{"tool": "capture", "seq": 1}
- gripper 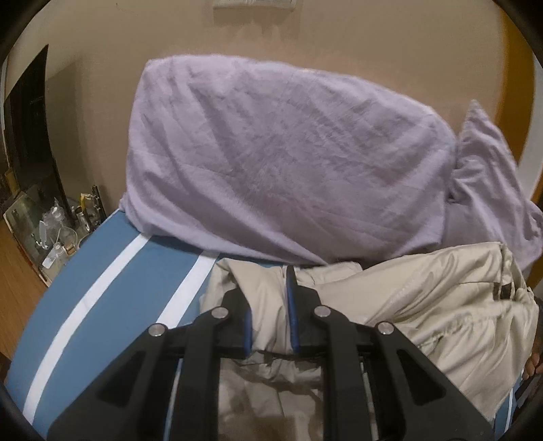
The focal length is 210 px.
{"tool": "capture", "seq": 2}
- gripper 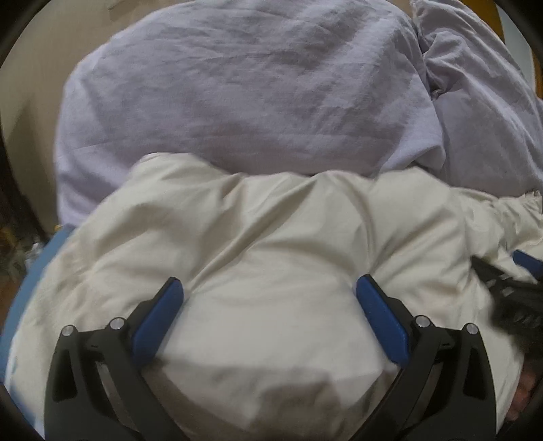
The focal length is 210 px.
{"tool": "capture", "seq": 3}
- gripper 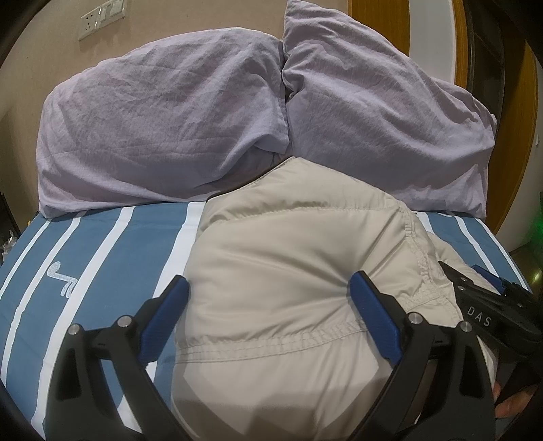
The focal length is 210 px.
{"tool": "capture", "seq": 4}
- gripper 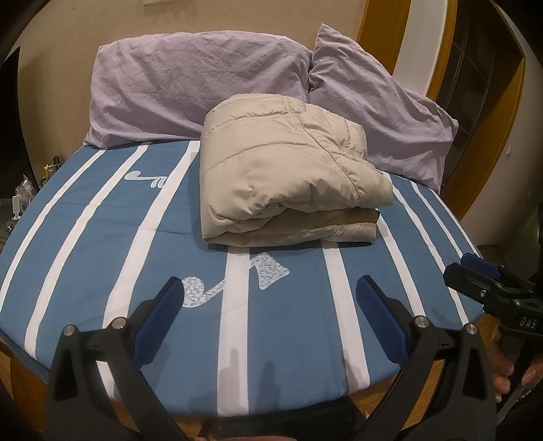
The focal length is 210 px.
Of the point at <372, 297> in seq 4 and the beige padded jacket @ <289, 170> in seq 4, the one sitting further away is the beige padded jacket @ <289, 170> in seq 4.
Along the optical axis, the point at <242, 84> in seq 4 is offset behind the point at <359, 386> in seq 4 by 25.9 cm.
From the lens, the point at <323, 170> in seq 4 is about 24.0 cm away.
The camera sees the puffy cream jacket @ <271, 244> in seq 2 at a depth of 11.4 cm.
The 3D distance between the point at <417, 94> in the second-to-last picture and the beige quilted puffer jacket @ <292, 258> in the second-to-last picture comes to 36.3 cm.
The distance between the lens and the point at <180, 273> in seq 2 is 11.0 cm.
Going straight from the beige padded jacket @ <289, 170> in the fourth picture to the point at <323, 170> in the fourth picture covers 4.4 cm.
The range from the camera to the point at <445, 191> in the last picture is 122.9 cm.
